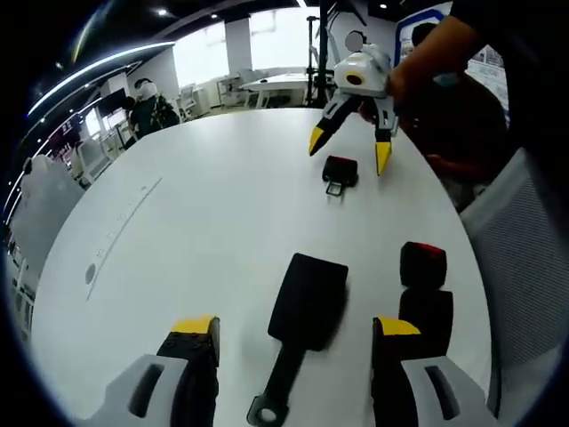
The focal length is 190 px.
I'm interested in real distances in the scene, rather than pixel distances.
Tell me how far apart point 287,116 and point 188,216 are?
1.383 feet

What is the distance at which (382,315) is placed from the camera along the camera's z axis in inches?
5.83

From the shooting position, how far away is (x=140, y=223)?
24.1 cm

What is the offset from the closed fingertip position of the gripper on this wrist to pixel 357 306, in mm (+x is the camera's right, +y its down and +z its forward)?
(56, 15, 41)

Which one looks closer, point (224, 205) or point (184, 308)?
point (184, 308)

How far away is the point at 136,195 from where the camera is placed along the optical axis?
0.976ft

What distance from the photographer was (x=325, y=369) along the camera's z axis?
0.12m

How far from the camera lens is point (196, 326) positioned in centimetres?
8.2

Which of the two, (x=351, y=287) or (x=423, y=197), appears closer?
(x=351, y=287)

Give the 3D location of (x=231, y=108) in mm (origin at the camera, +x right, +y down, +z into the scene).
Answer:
(-1292, -2471, 3205)

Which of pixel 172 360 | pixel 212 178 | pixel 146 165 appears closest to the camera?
pixel 172 360

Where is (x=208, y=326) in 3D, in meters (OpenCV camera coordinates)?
(-0.046, 0.054, 0.085)

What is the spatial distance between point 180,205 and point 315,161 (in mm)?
236

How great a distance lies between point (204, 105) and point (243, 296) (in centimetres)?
441.2

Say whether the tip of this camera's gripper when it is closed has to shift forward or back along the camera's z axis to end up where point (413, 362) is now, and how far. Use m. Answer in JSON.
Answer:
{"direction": "back", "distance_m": 0.063}

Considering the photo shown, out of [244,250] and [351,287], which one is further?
[244,250]

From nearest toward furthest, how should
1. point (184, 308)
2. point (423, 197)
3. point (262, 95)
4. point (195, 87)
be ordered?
point (184, 308) → point (423, 197) → point (262, 95) → point (195, 87)

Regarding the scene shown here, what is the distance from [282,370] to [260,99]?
209.3 cm

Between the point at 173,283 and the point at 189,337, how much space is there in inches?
5.27

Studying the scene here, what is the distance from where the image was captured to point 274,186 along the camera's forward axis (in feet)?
0.89

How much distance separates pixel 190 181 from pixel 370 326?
0.35 meters

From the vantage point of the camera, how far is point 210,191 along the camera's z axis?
274 mm

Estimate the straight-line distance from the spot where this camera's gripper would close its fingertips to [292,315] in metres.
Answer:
0.02

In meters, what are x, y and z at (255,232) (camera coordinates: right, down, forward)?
(-0.045, 0.007, 0.218)

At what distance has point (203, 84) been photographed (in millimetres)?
3014

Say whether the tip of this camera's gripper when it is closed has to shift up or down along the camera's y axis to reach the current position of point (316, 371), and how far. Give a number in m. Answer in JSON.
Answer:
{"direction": "down", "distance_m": 0.061}

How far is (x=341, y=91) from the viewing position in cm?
23.5
